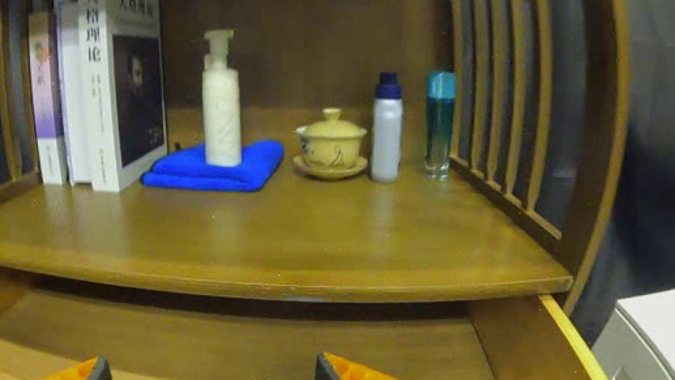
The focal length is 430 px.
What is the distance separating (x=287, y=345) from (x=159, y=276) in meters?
0.154

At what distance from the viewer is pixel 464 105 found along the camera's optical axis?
51.5 cm

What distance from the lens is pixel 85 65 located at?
14.22 inches

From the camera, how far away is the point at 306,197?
0.421m

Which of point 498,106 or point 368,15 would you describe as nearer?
point 498,106

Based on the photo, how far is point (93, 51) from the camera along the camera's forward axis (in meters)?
0.357

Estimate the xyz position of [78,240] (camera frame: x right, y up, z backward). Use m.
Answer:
(-0.199, -0.048, -0.289)

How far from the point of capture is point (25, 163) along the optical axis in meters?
0.397

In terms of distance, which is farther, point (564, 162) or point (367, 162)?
point (564, 162)

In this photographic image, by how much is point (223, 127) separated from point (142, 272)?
0.255 metres

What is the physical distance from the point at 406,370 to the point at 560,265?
15.6cm

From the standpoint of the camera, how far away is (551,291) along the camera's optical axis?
27.0cm

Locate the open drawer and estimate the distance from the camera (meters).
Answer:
(172, 374), 0.298 meters

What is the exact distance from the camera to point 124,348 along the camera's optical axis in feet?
1.035

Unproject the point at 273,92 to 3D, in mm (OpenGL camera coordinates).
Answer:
(-82, 151, -558)

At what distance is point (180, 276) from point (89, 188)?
0.244 m

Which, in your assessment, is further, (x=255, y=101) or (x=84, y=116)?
(x=255, y=101)

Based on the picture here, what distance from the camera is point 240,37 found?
0.528m
